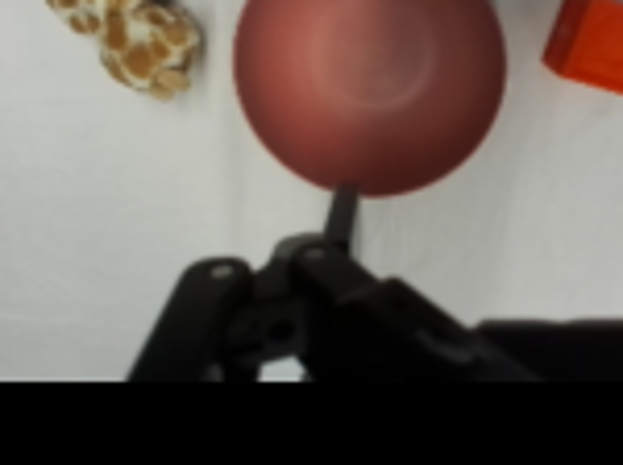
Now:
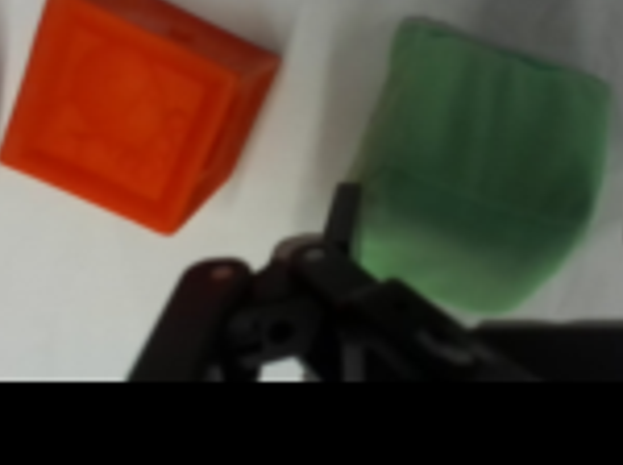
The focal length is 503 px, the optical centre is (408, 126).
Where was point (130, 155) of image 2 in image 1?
[618, 64]
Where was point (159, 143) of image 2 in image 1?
out of view
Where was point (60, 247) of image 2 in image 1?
[519, 129]
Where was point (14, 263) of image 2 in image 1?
[495, 142]
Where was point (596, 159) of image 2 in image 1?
out of view
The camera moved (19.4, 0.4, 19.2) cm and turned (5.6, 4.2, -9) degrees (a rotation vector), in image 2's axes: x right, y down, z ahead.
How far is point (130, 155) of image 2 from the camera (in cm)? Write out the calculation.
In image 1: (618, 64)
Lens distortion: small
With the camera's turn undone = (618, 64) rotated by (-5.6, -4.2, 9) degrees = (578, 144)
Shift in x = 578 - 130 = 448 px
Pixels from centre = 578 - 408 = 170 px
Depth = (focal length × move right - pixels from centre × move ahead) / shift = (503 × 19.4 - 170 × 19.2) / 448 = (9758.2 - 3264) / 448 = 6494.2 / 448 = 14.5 cm
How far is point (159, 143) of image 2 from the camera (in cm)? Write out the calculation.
In image 1: out of view, so can't triangulate
Estimated depth ≈ 14.3 cm
